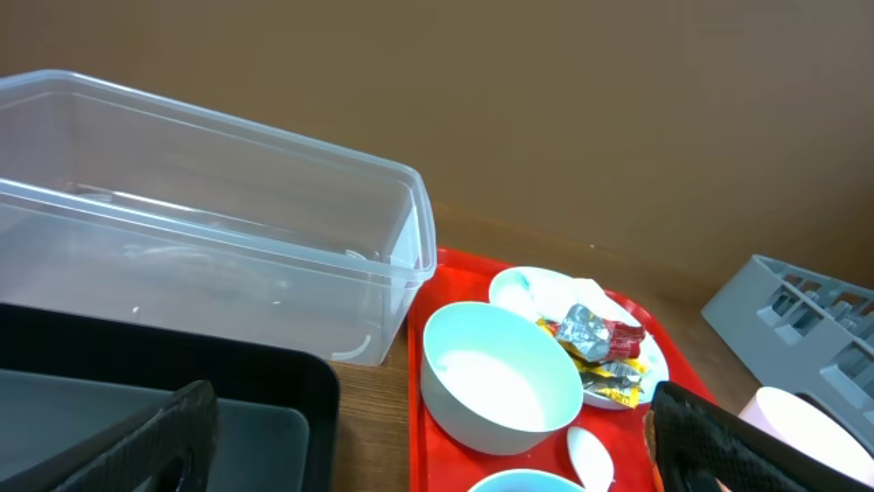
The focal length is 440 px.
**The white spoon located at 590,457 sideways from the fingers: how far?
A) left: 4.3 inches
B) right: 4.3 inches**
B) right: 4.3 inches

**vertical offset, wrist-cam image, gripper line to the white spoon located at 590,457
A) up: 7.8 inches
B) down: 7.8 inches**
B) down: 7.8 inches

